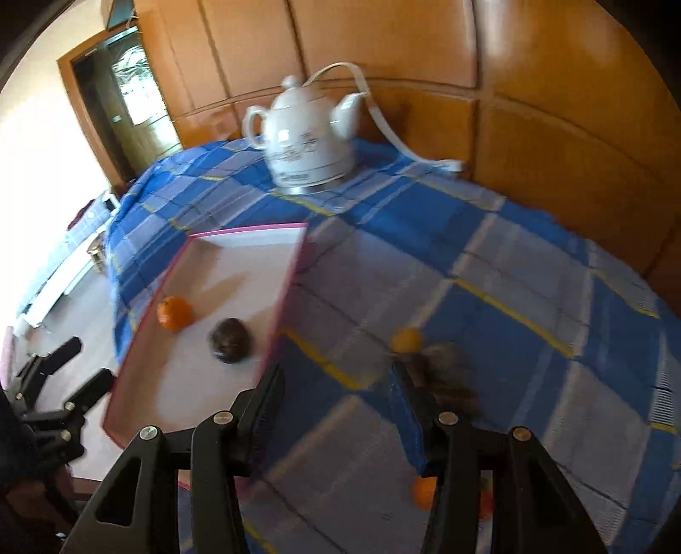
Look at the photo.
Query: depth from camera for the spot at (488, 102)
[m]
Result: 0.263 m
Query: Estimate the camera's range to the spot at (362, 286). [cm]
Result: 27.3 cm
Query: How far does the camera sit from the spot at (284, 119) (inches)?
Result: 12.7 in
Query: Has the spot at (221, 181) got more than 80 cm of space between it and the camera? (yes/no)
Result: No
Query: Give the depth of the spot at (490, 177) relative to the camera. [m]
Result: 0.356 m
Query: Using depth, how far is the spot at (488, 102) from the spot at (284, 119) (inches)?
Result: 12.5 in
